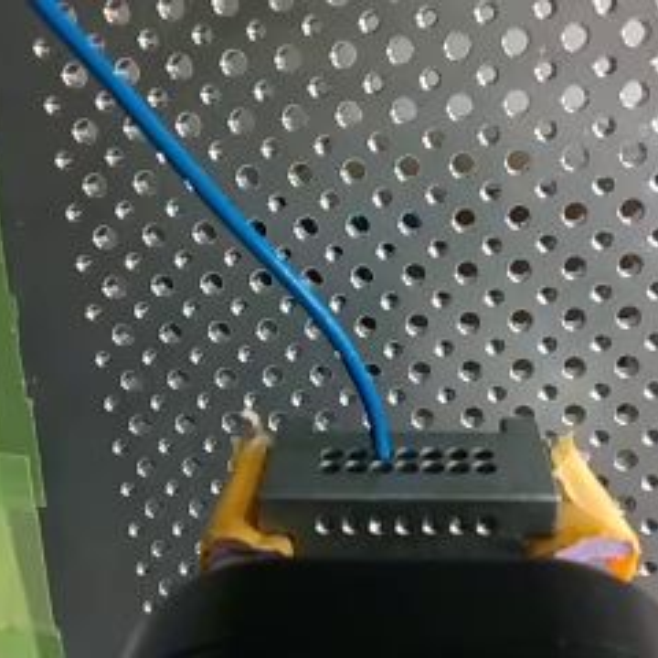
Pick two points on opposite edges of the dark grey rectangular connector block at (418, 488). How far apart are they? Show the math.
Real size ~ 4.0 cm
Edge pixels: (261, 488), (555, 488)
Size in pixels = 555 - 261 = 294 px
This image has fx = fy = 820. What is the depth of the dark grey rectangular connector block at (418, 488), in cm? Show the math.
Depth = focal length * real size / size in pixels = 820 * 4.0 / 294 = 11.2 cm
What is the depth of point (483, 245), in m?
0.310
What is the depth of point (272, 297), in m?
0.325
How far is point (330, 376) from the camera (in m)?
0.335
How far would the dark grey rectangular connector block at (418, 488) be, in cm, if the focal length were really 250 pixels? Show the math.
Depth = focal length * real size / size in pixels = 250 * 4.0 / 294 = 3.4 cm
